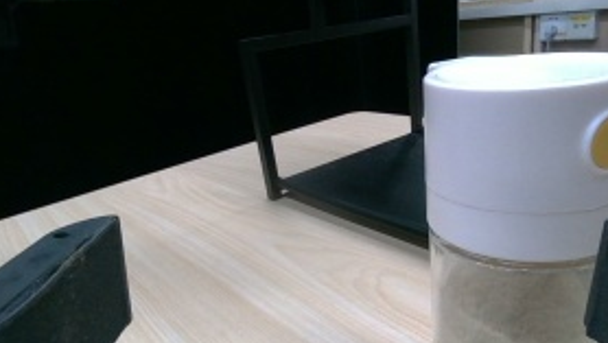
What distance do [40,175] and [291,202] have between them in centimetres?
98.9

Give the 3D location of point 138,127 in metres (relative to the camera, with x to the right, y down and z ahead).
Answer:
(-0.441, -0.115, 1.284)

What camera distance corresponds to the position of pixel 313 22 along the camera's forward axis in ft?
1.399

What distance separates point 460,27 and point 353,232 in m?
1.732

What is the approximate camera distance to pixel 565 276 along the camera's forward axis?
5.22 inches

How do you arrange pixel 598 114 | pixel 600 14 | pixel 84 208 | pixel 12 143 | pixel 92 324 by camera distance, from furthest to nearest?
pixel 600 14, pixel 12 143, pixel 84 208, pixel 598 114, pixel 92 324

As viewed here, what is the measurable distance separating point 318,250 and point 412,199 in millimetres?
86

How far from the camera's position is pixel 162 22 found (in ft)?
4.181

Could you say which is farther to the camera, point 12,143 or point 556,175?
point 12,143

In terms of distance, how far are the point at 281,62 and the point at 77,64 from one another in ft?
1.816

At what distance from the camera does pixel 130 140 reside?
4.177 ft

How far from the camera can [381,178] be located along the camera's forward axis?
397 mm

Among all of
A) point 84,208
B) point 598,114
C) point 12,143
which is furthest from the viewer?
point 12,143

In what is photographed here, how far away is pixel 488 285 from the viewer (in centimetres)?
14.1

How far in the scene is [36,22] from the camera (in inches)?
43.35

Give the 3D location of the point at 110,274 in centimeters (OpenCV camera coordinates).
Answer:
(-3.5, 1.8, 8.4)

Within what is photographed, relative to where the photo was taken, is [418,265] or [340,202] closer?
[418,265]

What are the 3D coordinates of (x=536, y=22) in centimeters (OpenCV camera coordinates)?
(78.9, -50.2, 162.4)

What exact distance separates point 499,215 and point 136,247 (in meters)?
0.283

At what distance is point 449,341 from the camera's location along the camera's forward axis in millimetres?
158

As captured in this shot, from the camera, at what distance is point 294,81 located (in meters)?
1.466

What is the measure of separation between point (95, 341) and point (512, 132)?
0.348 ft

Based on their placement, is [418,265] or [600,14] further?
[600,14]
